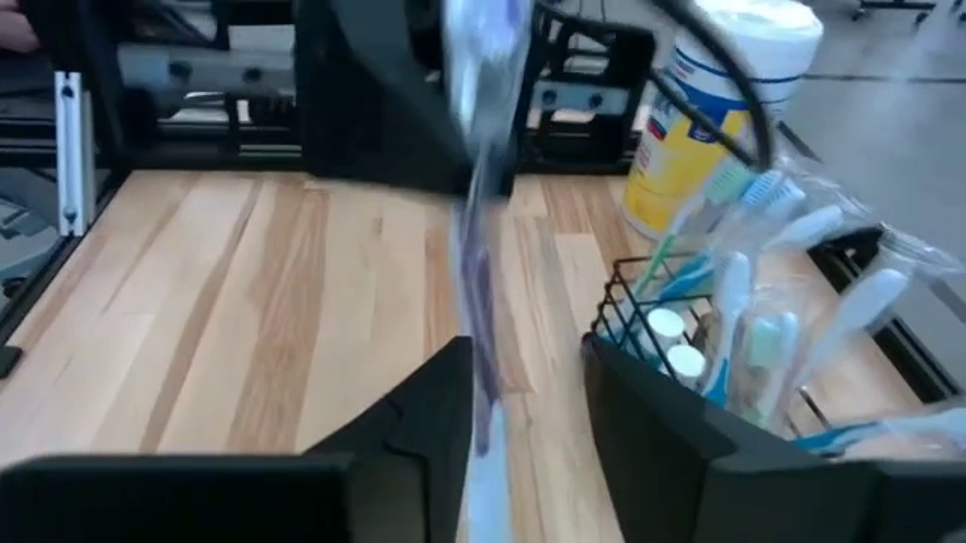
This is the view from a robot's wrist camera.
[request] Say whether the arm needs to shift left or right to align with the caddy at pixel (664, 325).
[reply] Right, no doubt.
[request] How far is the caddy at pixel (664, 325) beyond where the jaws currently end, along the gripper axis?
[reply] Something like 17.5 centimeters.
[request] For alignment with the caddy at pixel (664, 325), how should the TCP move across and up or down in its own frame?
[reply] The gripper should go 10.1 centimeters to the right and 8.0 centimeters down.
